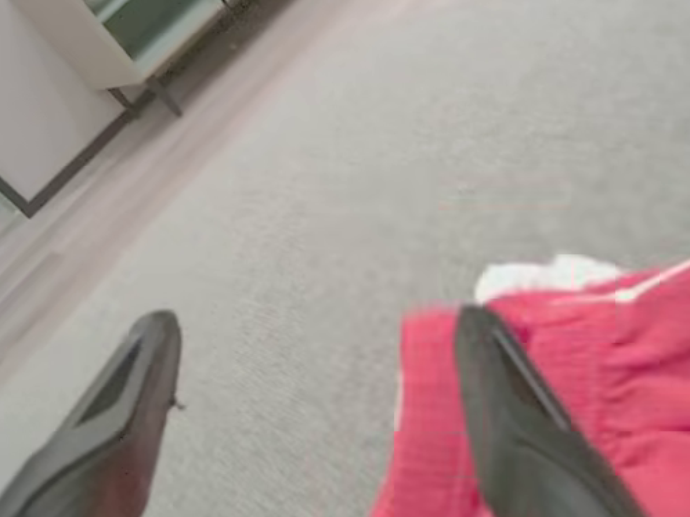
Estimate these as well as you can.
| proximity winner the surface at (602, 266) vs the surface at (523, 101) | The surface at (602, 266). |
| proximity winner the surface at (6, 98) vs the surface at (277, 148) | The surface at (277, 148). |
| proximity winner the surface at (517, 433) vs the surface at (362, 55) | The surface at (517, 433). |
